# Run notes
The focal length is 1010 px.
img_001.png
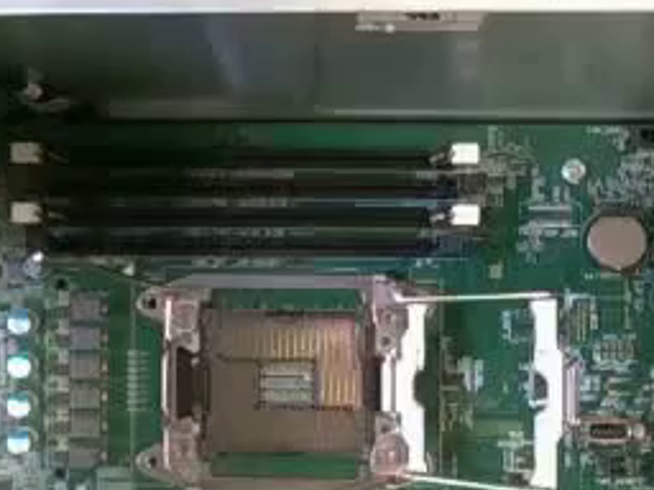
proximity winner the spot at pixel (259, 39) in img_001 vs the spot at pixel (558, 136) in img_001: The spot at pixel (259, 39) in img_001.
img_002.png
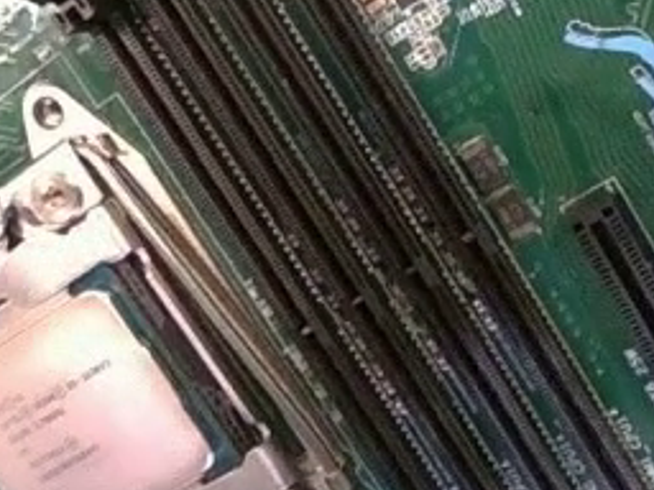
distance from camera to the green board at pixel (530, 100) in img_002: 16 centimetres.
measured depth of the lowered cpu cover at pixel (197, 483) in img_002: 17 centimetres.
